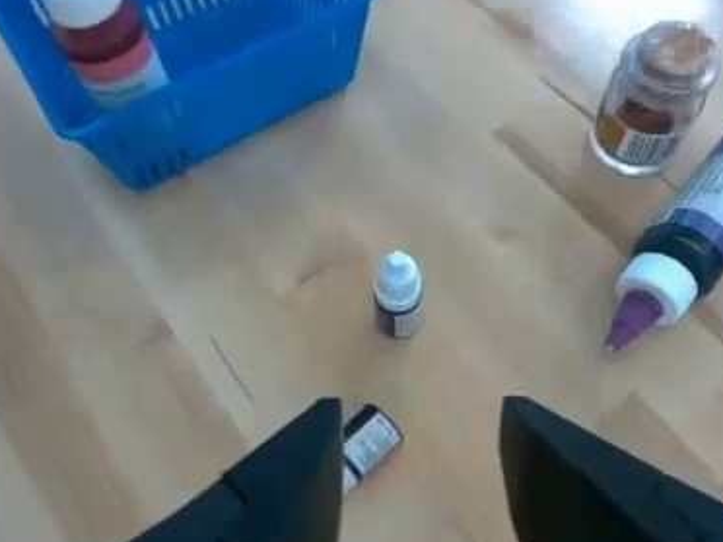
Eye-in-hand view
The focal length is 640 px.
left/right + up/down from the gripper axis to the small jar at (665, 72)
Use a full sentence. To center the small jar at (665, 72) on the tool axis, the gripper moves 104 millimeters right and 62 millimeters up.
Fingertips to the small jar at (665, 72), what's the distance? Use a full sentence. The small jar at (665, 72) is located 211 millimeters from the end effector's fingertips.
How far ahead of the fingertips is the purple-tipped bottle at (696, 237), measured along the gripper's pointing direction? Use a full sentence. The along-axis distance from the fingertips to the purple-tipped bottle at (696, 237) works out to 142 millimeters.
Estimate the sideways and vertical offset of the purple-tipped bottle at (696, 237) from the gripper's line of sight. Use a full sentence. The in-plane displacement between the gripper axis and the purple-tipped bottle at (696, 237) amounts to 113 millimeters right and 2 millimeters up.
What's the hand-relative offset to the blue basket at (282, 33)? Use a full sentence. The gripper-frame move from the fingertips to the blue basket is 50 millimeters left, 77 millimeters up and 195 millimeters forward.
